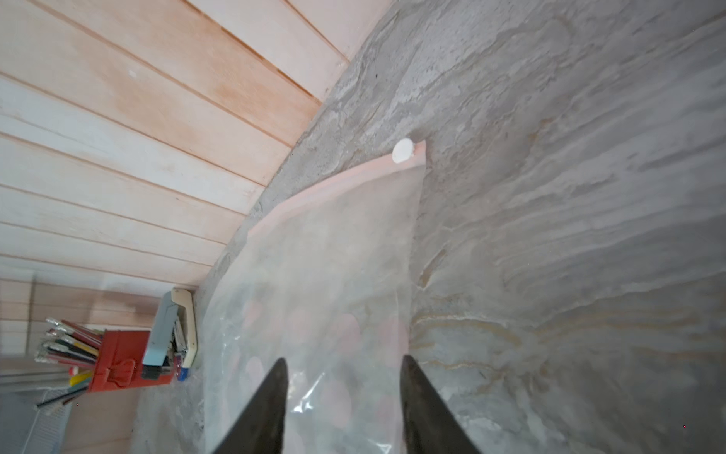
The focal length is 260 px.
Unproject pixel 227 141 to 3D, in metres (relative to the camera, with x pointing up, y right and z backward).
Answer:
(0.091, -0.156, -0.287)

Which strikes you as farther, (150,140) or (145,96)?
(150,140)

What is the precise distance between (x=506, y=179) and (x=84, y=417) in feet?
3.427

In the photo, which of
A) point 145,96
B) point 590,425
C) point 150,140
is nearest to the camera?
point 590,425

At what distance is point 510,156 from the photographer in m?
0.136

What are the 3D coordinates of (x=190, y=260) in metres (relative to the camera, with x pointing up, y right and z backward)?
(-0.054, -0.301, -0.434)

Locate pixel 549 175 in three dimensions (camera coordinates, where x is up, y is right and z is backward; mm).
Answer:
(21, 84, -122)

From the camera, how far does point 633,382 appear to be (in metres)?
0.092

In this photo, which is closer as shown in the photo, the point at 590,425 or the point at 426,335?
the point at 590,425

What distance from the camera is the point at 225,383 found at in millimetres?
304

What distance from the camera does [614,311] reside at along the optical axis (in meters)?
0.098

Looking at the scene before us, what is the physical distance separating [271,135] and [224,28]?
0.101 metres

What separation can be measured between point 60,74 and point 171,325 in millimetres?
351

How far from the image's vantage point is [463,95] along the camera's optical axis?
0.539ft

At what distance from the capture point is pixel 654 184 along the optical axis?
3.92 inches

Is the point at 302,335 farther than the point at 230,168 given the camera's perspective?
No

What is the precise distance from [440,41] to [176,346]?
1.704 feet

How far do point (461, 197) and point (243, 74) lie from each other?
0.227 meters

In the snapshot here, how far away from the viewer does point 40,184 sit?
277 millimetres

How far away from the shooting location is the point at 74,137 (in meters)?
0.249

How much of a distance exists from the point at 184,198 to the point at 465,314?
0.362 meters

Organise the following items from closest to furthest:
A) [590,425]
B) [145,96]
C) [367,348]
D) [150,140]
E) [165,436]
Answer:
1. [590,425]
2. [367,348]
3. [145,96]
4. [150,140]
5. [165,436]

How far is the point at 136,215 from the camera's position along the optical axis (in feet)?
1.112
